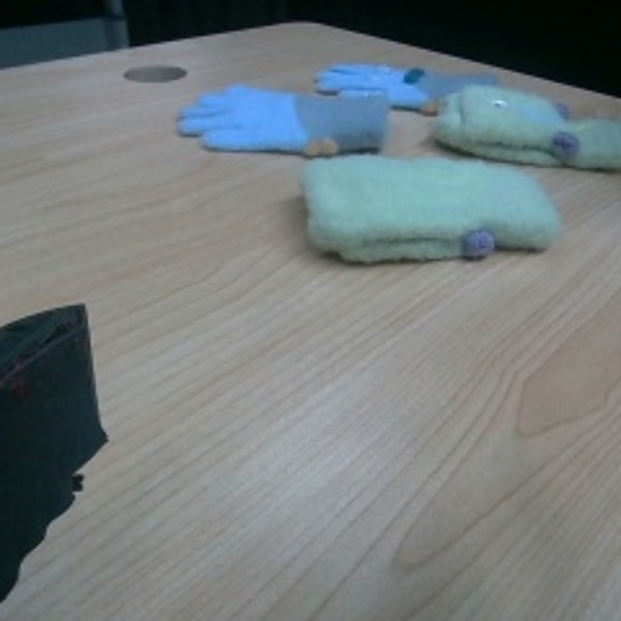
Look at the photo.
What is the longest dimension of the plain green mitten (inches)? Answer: 4.2
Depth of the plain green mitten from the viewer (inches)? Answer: 9.4
